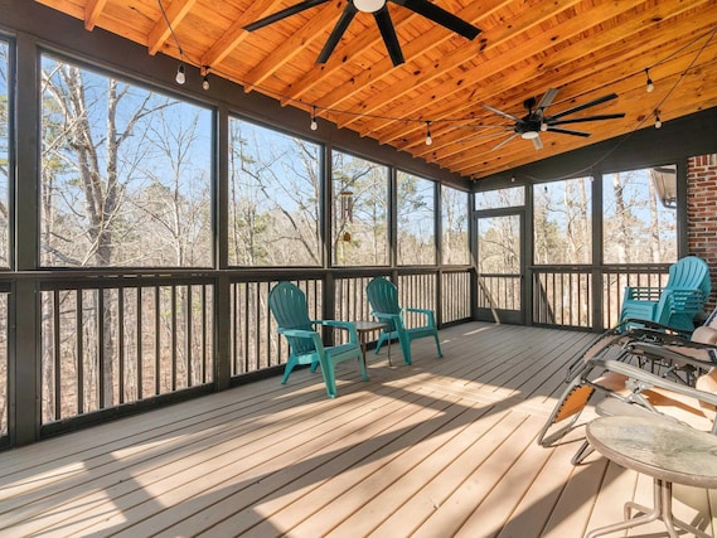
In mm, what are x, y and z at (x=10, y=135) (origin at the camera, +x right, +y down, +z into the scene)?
(-2209, -849, 2496)

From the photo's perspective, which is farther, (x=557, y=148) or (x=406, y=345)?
(x=557, y=148)

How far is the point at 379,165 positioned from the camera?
5658 millimetres

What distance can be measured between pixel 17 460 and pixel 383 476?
2120 millimetres

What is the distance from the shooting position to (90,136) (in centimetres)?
329

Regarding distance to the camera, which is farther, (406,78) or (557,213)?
(557,213)

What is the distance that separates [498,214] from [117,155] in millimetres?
6092

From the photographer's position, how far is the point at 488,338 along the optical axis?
5.84 meters

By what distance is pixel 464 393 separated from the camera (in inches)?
131

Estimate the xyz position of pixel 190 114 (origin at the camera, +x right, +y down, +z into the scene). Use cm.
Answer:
(-160, -148, 374)

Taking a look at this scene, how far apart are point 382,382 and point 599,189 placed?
4.95 meters

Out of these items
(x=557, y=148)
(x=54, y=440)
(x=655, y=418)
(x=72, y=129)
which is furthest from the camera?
(x=557, y=148)

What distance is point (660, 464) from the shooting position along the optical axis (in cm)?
122

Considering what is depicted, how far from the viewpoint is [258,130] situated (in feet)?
14.1

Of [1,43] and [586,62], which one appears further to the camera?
[586,62]

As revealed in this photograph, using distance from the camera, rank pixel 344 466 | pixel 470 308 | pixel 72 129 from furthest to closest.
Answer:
pixel 470 308 → pixel 72 129 → pixel 344 466

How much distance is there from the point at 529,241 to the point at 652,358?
4.24m

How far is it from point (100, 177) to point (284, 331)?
81.2 inches

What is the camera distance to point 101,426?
9.11 ft

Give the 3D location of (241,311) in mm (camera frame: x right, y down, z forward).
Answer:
(-1249, 457, 4171)

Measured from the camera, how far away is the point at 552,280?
672cm

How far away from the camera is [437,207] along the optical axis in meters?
6.71

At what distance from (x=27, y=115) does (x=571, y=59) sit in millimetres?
4466
